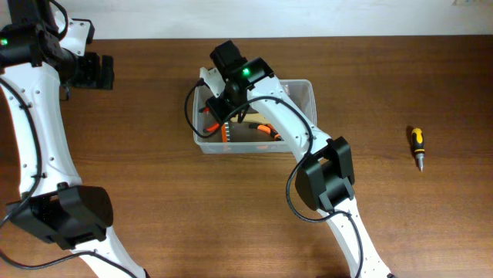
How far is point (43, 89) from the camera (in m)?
0.474
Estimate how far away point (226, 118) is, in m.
0.823
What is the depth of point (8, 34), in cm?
48.0
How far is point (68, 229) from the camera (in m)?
0.502
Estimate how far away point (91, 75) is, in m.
0.659
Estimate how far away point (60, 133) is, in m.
0.488
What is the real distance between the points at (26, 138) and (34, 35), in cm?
14.2
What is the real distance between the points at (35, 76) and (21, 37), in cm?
5.9
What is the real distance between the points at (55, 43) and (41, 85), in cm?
8.7
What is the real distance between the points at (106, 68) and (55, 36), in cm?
15.1
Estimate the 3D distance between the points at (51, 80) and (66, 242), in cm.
23.6
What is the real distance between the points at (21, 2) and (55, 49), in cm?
9.8
